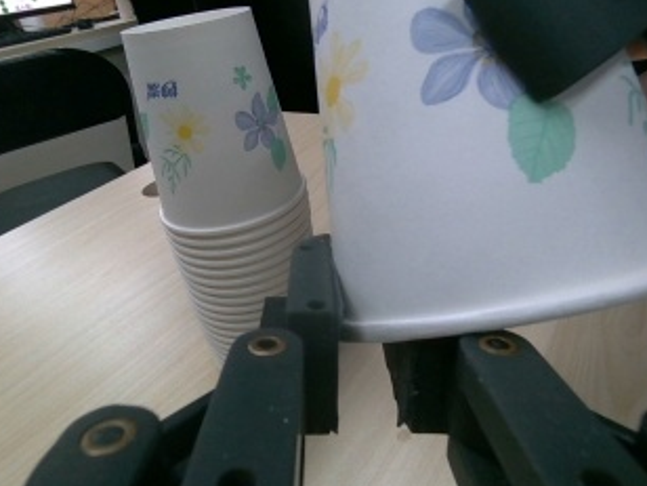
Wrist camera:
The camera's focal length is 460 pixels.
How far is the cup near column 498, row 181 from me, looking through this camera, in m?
0.077
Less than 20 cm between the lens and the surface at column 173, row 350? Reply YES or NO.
NO
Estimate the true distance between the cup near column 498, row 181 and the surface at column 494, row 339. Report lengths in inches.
1.0
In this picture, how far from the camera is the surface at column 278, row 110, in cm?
20.1
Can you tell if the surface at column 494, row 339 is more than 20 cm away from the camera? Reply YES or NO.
NO
